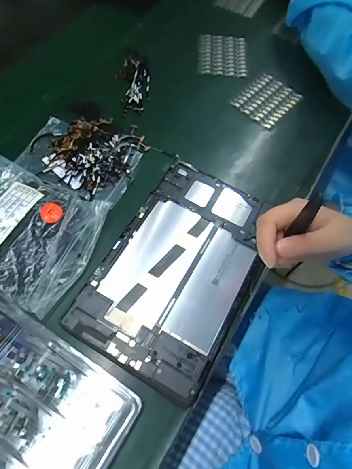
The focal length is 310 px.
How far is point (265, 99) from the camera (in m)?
0.49
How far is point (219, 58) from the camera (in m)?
0.52
